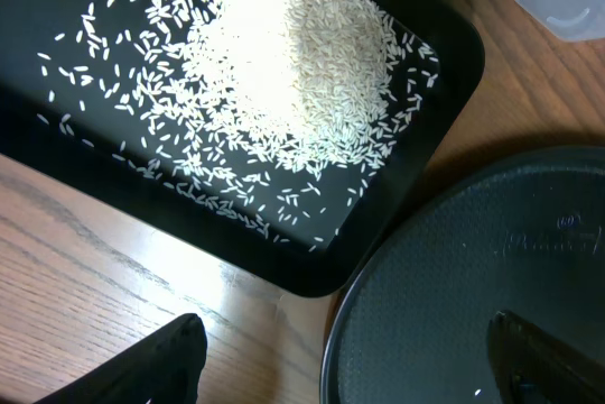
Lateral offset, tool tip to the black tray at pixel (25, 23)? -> left 175 millimeters
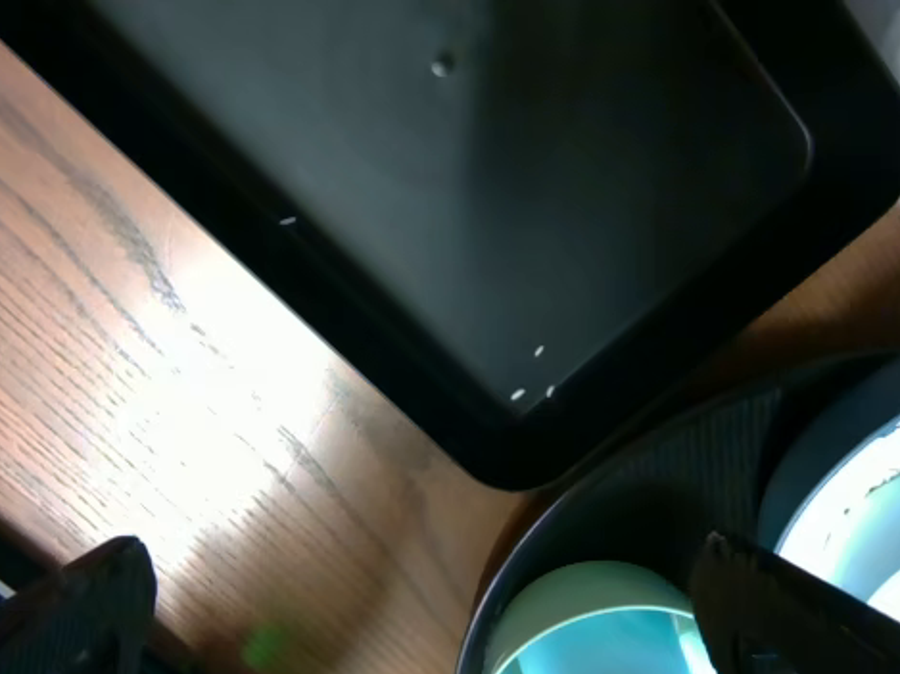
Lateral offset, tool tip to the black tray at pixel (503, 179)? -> right 31 millimeters
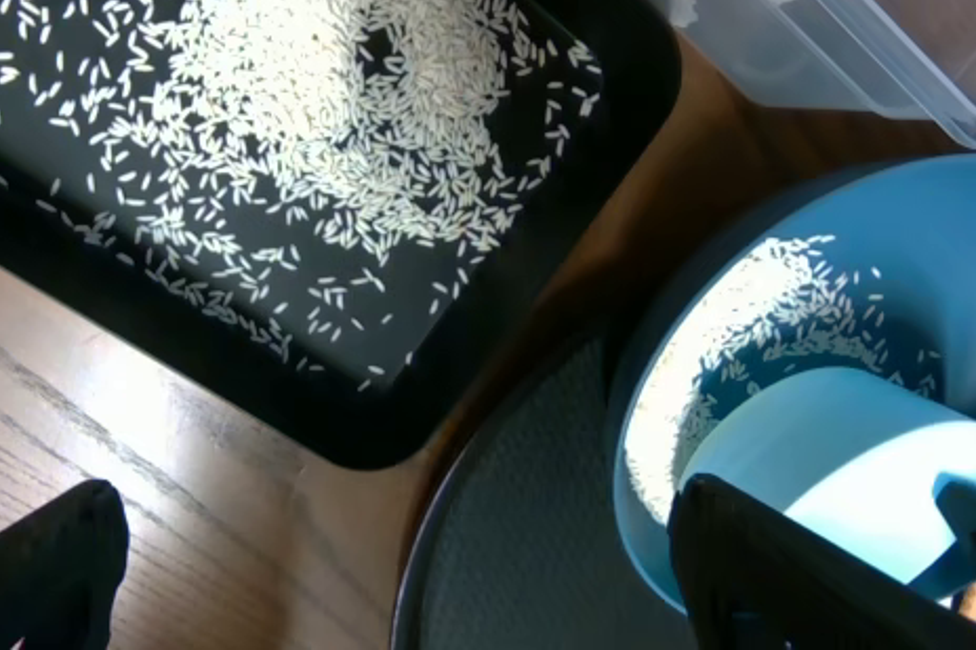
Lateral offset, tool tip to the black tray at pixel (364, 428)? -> left 14 millimeters
